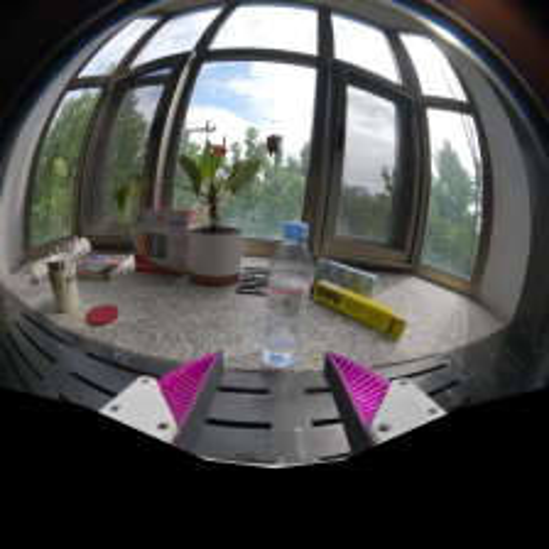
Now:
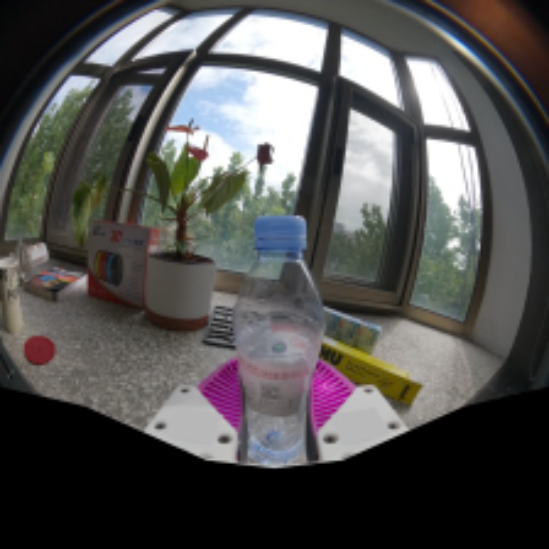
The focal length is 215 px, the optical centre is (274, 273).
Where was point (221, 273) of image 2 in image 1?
[248, 241]
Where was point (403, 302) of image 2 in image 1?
[412, 261]
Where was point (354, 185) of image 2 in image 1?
[358, 156]
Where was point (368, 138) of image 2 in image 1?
[369, 112]
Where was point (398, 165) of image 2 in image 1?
[399, 135]
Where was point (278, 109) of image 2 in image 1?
[281, 94]
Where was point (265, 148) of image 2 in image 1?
[273, 140]
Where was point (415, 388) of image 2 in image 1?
[400, 324]
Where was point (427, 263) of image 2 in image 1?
[434, 225]
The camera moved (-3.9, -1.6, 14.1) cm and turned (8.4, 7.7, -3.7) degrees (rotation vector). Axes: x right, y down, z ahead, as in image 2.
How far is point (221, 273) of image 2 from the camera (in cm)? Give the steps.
Match in image 1: (248, 241)
Lens distortion: small
With the camera's turn undone = (248, 241) rotated by (-8.4, -7.7, 3.7) degrees = (220, 270)
Disparity in y = 270 - 273 = -3 px, too small to triangulate
Depth: about 79.8 cm
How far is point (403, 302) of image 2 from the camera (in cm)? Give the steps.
Match in image 1: (412, 261)
Lens distortion: too large to triangulate
Depth: about 92.9 cm
